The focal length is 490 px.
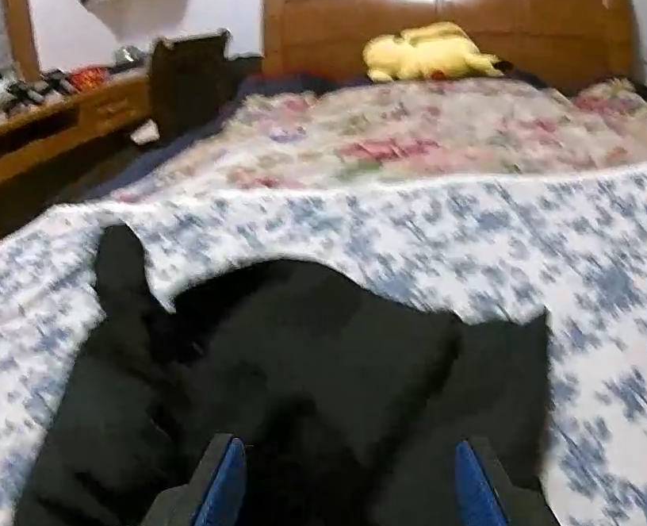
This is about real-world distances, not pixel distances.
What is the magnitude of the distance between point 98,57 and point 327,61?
1156 millimetres

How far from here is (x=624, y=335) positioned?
38.8cm

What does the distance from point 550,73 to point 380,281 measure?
135.7 cm

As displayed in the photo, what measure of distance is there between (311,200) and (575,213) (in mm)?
407

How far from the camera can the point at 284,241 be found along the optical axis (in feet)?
2.210

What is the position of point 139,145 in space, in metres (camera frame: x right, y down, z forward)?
(-0.675, -0.441, 1.682)

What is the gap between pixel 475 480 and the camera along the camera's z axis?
9.5cm

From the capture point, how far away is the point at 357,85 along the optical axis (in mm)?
1607

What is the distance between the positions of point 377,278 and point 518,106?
3.184 ft

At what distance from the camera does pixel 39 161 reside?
1.396 m

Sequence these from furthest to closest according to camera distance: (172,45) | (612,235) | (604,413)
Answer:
(172,45) → (612,235) → (604,413)

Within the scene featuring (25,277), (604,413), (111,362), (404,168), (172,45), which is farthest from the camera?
(172,45)

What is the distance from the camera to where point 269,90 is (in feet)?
5.547

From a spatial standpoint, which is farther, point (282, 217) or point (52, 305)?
point (282, 217)

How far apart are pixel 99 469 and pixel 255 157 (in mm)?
1006

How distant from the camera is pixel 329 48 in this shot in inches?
68.89

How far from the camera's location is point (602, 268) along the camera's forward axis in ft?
1.592

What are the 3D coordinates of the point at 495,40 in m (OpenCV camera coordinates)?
(0.581, -0.795, 1.518)

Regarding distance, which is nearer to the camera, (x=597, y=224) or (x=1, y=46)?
(x=597, y=224)

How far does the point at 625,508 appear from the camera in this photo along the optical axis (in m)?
0.245

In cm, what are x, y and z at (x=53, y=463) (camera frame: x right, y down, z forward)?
(-13.0, 9.0, 19.3)

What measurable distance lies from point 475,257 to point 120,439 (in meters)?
0.454

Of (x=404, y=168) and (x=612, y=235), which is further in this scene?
(x=404, y=168)
